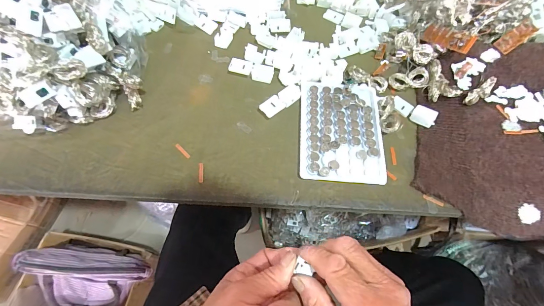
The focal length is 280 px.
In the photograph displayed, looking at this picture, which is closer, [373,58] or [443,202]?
[443,202]

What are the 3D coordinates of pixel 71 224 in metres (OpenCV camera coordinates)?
(-0.680, 0.243, 0.960)

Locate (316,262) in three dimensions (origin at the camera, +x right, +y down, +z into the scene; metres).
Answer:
(0.036, 0.088, 0.225)

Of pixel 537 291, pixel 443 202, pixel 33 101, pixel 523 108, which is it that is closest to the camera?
pixel 33 101

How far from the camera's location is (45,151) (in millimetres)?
303

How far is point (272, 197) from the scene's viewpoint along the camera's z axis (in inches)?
11.55

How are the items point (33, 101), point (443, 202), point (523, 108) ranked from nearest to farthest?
point (33, 101) → point (443, 202) → point (523, 108)

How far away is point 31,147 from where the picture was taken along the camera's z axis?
30.2 centimetres

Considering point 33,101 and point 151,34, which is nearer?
point 33,101

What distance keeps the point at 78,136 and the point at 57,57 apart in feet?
0.276

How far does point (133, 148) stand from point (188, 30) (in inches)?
7.20

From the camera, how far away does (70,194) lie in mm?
286

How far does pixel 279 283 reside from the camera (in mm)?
231

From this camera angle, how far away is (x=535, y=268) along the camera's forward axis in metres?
0.756

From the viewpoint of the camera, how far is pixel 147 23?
0.382 m

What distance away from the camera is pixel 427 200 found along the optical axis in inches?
11.74

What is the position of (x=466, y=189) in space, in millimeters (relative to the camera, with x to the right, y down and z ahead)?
(208, 39, 299)

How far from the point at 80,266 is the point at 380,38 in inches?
31.16

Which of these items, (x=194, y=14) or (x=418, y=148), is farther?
(x=194, y=14)

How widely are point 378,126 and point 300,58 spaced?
0.133 meters

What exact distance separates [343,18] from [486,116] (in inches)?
9.07

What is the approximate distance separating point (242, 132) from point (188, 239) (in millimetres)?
309

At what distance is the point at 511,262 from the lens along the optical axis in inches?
30.95
